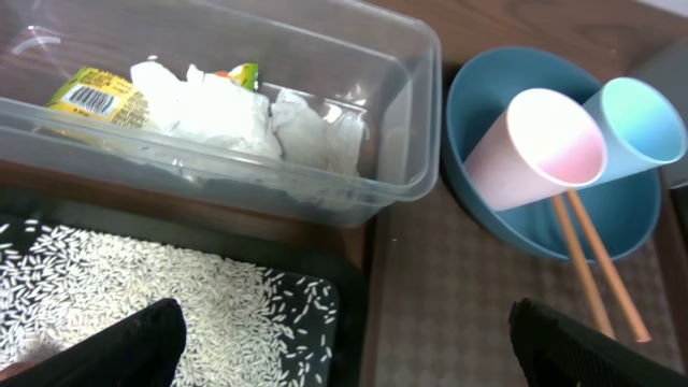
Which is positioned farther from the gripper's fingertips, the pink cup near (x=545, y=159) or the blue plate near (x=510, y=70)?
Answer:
The blue plate
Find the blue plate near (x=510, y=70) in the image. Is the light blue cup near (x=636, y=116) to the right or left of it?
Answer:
Right
